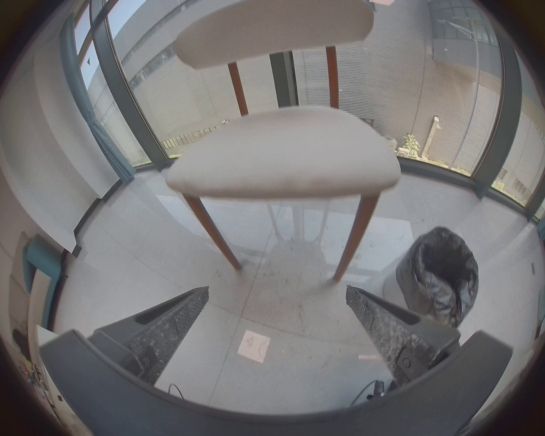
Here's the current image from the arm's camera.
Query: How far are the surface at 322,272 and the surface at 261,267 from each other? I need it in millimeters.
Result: 231 mm
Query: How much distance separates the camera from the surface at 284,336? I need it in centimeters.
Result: 39.0 cm
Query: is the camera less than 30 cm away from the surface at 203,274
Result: no
